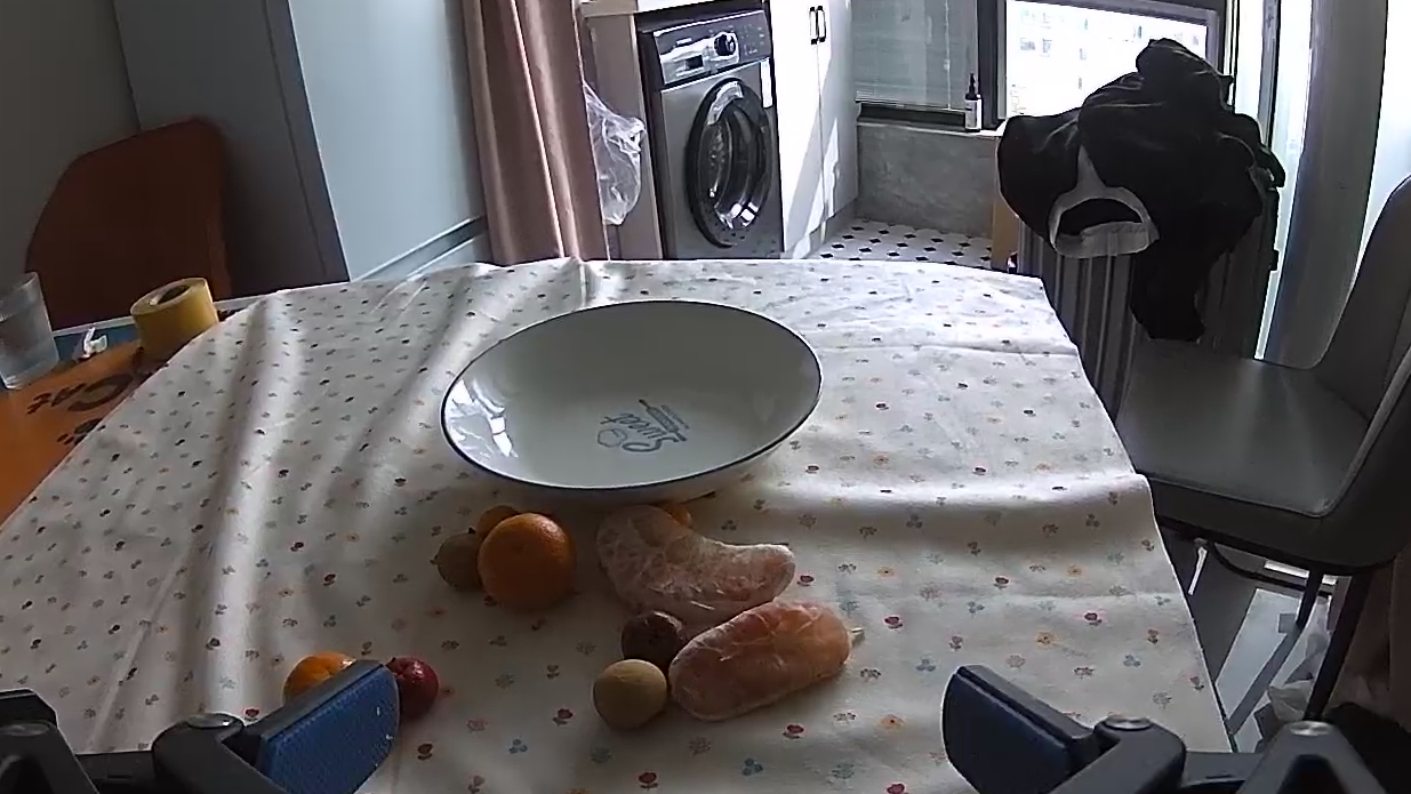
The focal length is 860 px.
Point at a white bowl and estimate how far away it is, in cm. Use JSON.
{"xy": [651, 399], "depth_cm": 51.0}
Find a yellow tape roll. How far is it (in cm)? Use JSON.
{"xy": [169, 317], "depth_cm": 66.9}
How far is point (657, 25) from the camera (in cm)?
171.2
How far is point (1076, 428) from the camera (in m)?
0.452
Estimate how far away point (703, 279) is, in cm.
67.8
